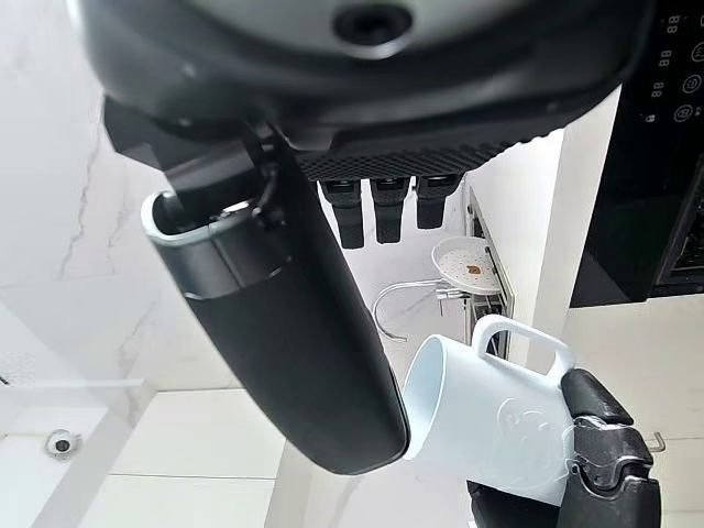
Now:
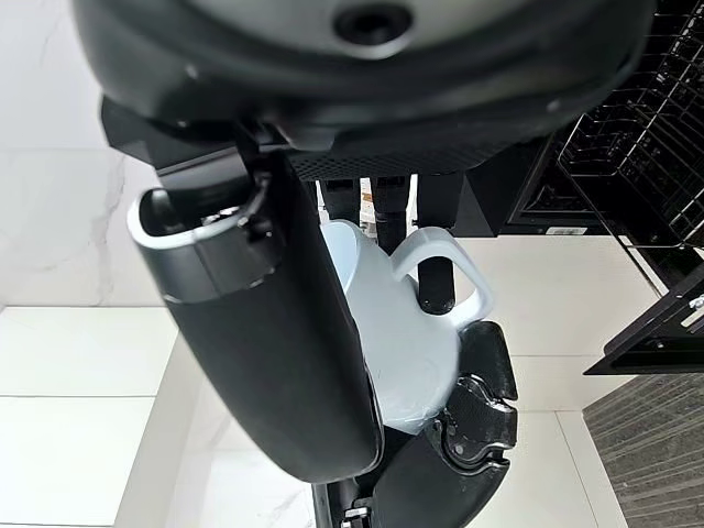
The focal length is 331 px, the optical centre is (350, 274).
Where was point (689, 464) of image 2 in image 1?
out of view
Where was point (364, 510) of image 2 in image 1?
out of view
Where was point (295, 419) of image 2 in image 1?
on the gripper
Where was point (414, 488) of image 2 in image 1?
out of view
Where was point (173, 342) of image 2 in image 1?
hidden
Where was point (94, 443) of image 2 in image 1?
out of view
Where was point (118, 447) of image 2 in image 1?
out of view
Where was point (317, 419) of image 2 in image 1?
on the gripper
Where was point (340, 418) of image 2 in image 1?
on the gripper
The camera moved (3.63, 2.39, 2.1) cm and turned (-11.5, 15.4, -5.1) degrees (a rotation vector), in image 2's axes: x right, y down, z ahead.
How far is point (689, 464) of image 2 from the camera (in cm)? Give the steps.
Same point in image 1: out of view, so can't triangulate
Depth ≈ 88.1 cm
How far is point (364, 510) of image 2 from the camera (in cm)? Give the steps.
Same point in image 1: out of view, so can't triangulate
Depth ≈ 15.7 cm
